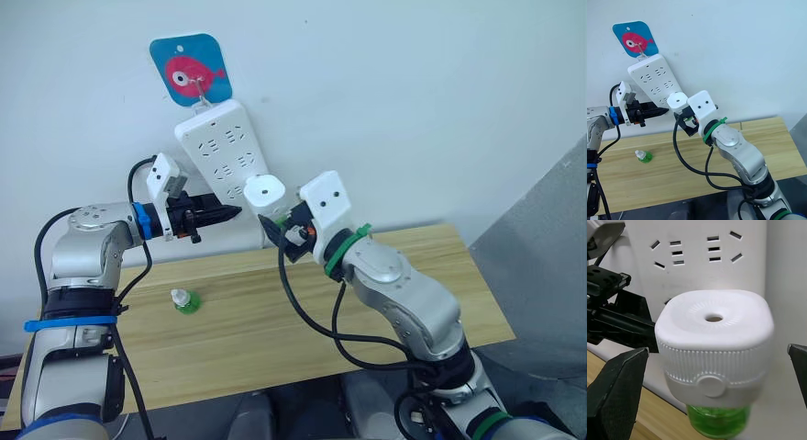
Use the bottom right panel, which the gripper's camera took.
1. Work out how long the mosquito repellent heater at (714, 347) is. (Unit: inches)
3.8 in.
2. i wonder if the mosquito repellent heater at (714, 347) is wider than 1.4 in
Yes
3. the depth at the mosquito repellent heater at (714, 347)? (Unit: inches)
The camera is 3.2 in from the mosquito repellent heater at (714, 347).
